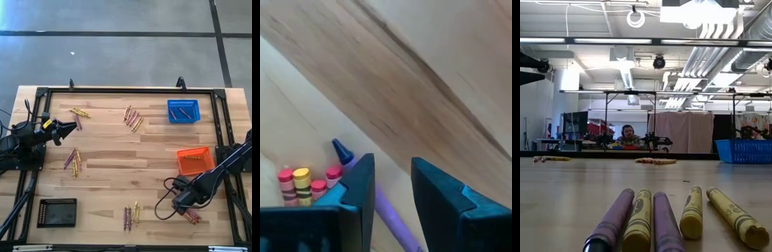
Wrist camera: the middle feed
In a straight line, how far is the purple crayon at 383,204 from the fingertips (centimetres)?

3.0

